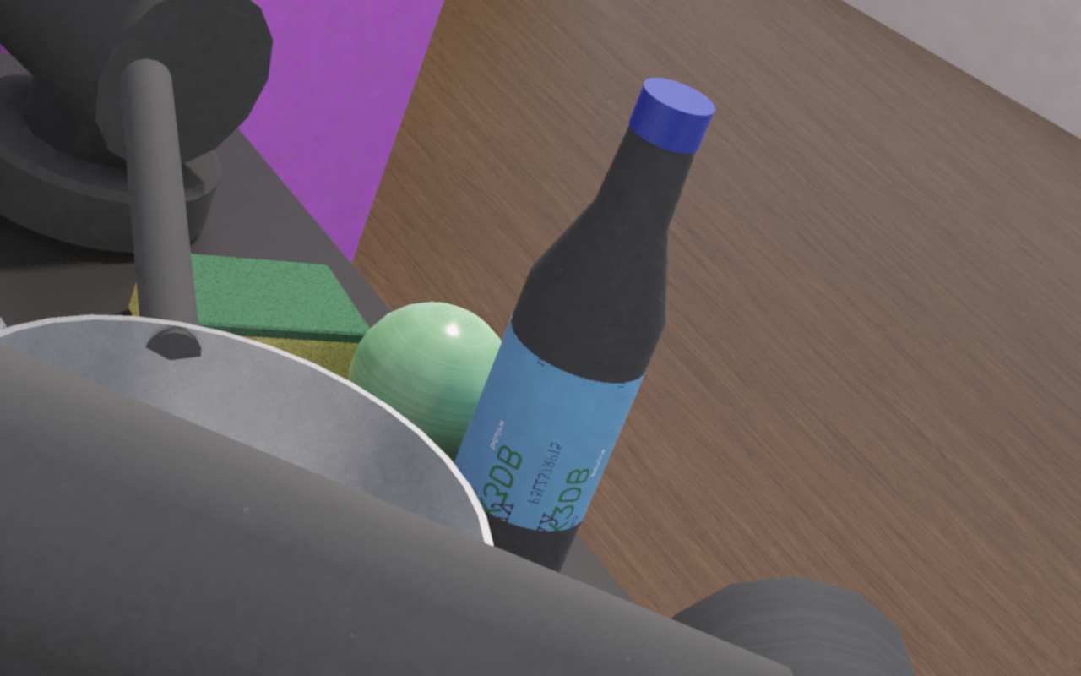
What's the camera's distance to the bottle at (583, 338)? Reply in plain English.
Relative to the camera, the bottle at (583, 338) sits at a depth of 37.8 inches.
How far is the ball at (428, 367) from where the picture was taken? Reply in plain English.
Looking through the camera, the ball at (428, 367) is about 41.2 inches away.
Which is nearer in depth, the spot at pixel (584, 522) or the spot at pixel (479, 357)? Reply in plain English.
In the comparison between the spot at pixel (584, 522) and the spot at pixel (479, 357), the closer to the camera is the spot at pixel (479, 357).
